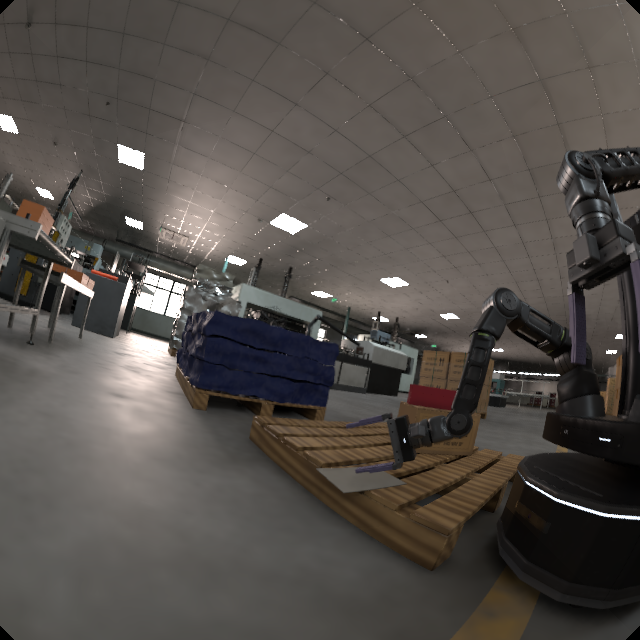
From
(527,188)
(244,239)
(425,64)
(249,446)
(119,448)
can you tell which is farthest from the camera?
(244,239)

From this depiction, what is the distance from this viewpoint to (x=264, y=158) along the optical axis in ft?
11.35

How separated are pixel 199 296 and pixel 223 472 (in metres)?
4.35

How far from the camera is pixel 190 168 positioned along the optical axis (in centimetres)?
380.9

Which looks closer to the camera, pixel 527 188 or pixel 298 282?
pixel 527 188

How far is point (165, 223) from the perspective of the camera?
6178 mm

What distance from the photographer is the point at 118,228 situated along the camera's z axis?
6.81 metres

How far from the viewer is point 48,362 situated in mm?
1022

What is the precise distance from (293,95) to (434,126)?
5.378ft

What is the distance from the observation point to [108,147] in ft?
9.98

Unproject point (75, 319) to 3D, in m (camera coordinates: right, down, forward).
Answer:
(-4.344, -0.009, 3.332)

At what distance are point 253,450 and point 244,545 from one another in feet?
2.10

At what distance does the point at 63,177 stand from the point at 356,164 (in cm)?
707.4

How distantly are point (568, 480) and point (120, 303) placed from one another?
18.010 feet

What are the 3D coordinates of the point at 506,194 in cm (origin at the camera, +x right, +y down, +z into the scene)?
(267.9, -180.3, 287.9)

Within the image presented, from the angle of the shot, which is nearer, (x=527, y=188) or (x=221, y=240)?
(x=527, y=188)

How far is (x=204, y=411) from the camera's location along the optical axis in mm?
1428

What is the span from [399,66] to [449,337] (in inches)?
524.04

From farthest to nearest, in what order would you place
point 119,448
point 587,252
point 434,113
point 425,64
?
point 434,113, point 425,64, point 119,448, point 587,252

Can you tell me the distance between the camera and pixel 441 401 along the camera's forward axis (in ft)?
3.63

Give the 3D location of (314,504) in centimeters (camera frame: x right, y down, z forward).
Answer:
(-1.6, 54.9, 66.3)

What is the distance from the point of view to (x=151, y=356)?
10.678ft

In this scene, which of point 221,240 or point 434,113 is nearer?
point 434,113
